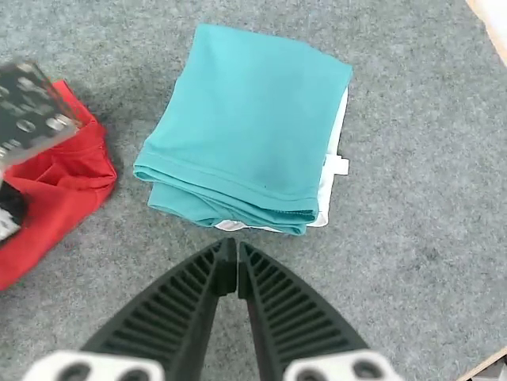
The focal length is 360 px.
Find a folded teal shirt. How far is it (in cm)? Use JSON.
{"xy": [246, 128], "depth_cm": 29.3}
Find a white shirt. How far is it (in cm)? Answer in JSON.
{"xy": [340, 166], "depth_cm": 30.8}
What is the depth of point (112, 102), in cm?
31.6
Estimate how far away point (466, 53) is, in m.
0.396
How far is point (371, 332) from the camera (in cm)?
30.9
